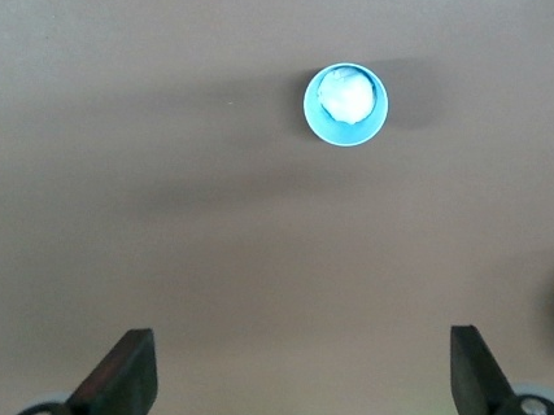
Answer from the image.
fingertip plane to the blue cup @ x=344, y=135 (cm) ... 36.1
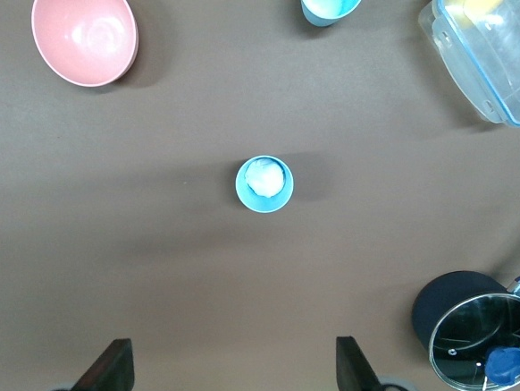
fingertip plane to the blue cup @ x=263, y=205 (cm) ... 36.2
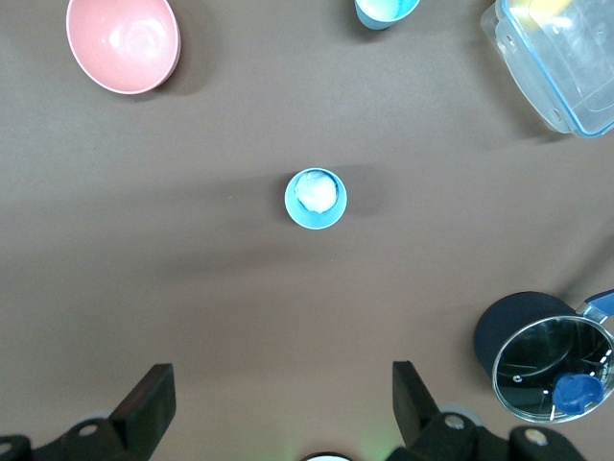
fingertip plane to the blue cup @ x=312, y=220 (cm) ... 36.3
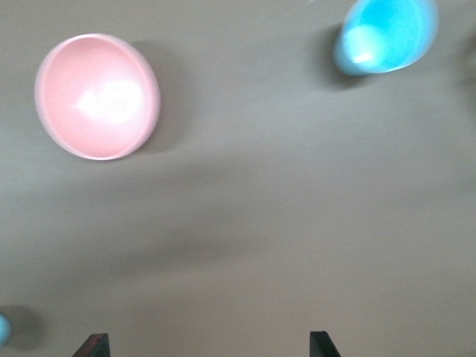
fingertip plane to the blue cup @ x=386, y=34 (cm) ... 23.4
